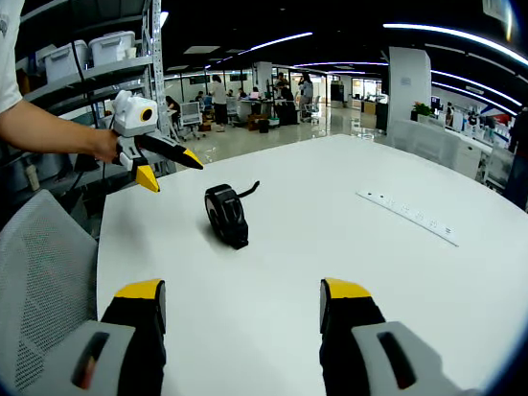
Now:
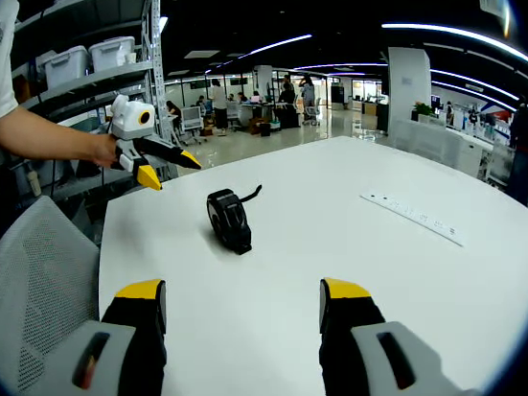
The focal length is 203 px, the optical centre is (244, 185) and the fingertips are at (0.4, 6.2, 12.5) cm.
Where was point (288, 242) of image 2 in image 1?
[285, 238]
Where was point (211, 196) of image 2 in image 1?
[209, 190]
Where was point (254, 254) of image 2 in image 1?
[251, 251]
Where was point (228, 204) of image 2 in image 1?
[226, 199]
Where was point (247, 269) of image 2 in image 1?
[245, 266]
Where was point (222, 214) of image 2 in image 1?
[220, 209]
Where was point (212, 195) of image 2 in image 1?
[210, 189]
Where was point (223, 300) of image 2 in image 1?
[220, 295]
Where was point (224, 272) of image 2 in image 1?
[222, 269]
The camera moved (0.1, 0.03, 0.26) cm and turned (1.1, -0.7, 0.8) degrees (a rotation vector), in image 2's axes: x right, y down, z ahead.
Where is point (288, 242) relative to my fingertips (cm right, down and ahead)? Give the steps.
Same point in image 1: (285, 238)
Lens distortion: small
Corrected for the turn = (285, 238) rotated by (-1.1, 0.7, -0.8) degrees = (289, 242)
Shift in x = 289 − 288 = 1 px, too small to triangulate
Depth ≈ 33.6 cm
Right of the camera ≈ 7.7 cm
Down from the camera ≈ 9.8 cm
Offset = (right, down, depth) − fingertips = (7.7, 9.8, 33.6) − (0.4, 6.2, 12.5) = (7.3, 3.6, 21.1) cm
Between the fingers? no
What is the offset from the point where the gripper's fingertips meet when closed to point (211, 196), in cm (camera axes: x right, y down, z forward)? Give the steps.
Same point in image 1: (209, 190)
Lens distortion: small
Corrected for the turn = (209, 190) rotated by (-1.1, 0.7, -0.8) degrees = (212, 194)
Shift in y = 194 − 196 = -2 px, too small to triangulate
Depth ≈ 34.5 cm
Right of the camera = (x − centre x) × depth ÷ focal length = (211 − 244) × 34.5 ÷ 203 = -5.6 cm
Down from the camera = (y − centre y) × depth ÷ focal length = (196 − 185) × 34.5 ÷ 203 = 1.9 cm
Offset = (right, down, depth) − fingertips = (-5.6, 1.9, 34.5) − (0.4, 6.2, 12.5) = (-6.0, -4.3, 22.0) cm
Between the fingers? no
